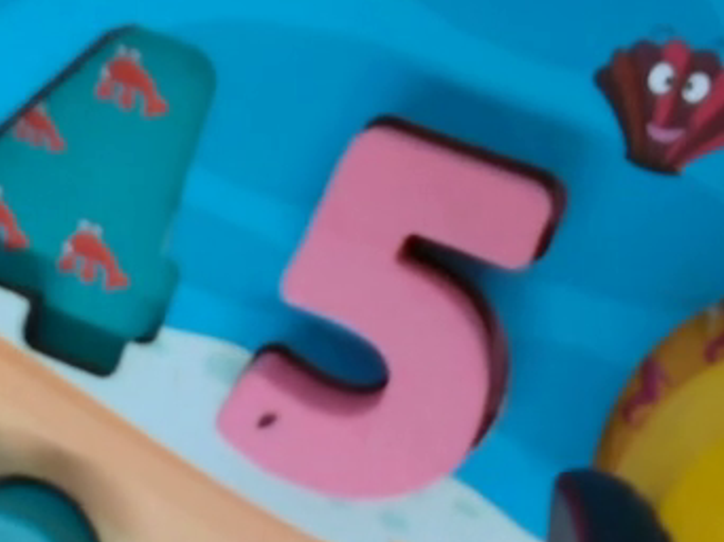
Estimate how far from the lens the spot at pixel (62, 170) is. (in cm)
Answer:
14.6 centimeters.
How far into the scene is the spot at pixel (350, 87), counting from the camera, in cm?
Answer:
13.9 centimeters.
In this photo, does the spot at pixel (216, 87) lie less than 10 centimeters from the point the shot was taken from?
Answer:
No.
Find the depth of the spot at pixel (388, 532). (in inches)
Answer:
5.8 inches.
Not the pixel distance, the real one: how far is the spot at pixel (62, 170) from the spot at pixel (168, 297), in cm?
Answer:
1.9 centimeters.
